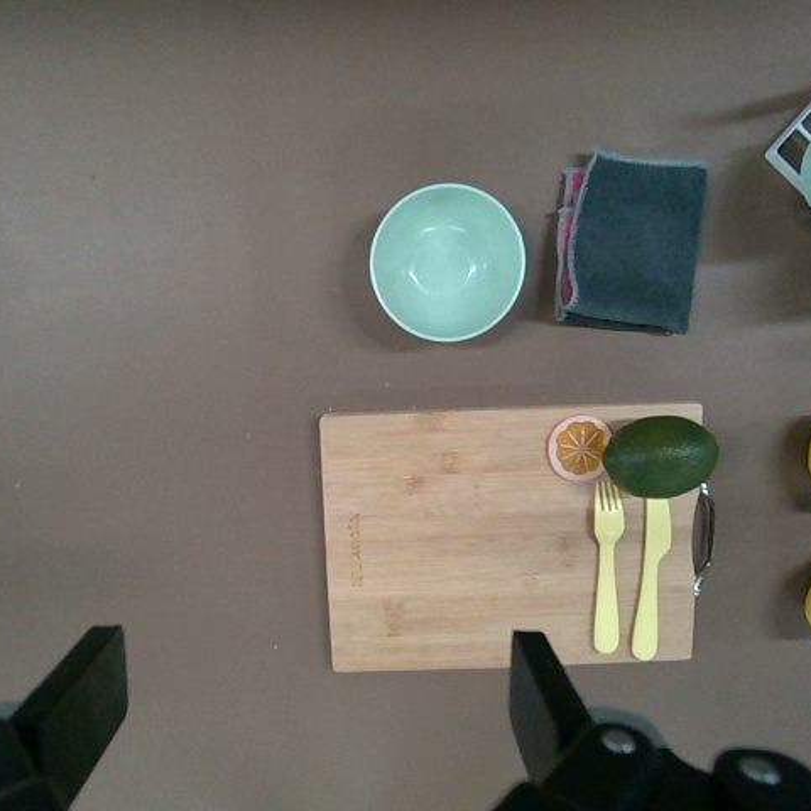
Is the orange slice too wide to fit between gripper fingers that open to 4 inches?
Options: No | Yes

No

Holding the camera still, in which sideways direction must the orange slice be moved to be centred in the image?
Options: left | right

left

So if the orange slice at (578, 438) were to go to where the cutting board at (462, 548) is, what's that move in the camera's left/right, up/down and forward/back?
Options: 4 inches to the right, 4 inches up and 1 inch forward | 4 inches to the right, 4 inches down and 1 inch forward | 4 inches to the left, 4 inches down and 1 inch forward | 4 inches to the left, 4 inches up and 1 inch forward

4 inches to the left, 4 inches down and 1 inch forward

